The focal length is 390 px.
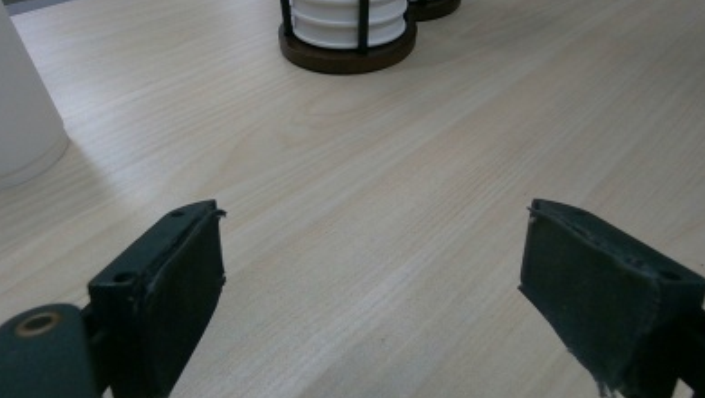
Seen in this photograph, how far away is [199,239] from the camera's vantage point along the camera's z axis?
8.2cm

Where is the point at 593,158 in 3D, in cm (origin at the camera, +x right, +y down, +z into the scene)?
(12.6, -2.1, 20.7)

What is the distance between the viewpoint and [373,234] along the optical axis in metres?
0.172

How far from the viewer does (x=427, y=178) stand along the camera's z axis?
197mm

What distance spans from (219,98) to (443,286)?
18.4 centimetres

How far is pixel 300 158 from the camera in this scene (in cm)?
20.8

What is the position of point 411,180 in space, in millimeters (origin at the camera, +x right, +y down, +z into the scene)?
(29, -9, 197)

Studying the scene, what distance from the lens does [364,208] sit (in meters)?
0.183

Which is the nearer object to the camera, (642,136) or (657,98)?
(642,136)

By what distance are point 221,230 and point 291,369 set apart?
7.2 centimetres

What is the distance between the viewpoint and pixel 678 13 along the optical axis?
1.096ft

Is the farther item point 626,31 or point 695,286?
point 626,31

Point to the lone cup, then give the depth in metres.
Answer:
[0,91], 0.171 metres

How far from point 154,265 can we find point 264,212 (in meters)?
0.115

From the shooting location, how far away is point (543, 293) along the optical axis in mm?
93

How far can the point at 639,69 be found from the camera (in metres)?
0.270

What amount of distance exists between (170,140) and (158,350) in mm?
181

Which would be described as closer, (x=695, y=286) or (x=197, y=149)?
(x=695, y=286)
